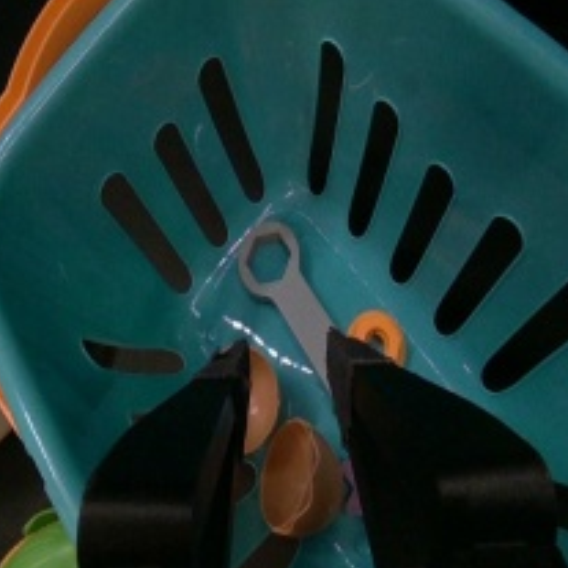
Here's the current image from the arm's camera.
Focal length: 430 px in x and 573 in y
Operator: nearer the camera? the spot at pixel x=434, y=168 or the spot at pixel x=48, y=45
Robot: spot at pixel x=48, y=45
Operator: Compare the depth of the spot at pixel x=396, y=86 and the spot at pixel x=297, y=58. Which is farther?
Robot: spot at pixel x=297, y=58
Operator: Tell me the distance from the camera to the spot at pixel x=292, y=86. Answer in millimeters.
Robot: 233
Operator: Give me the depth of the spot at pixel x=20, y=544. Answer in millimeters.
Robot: 219
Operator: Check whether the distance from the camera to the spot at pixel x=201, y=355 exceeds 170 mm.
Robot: Yes
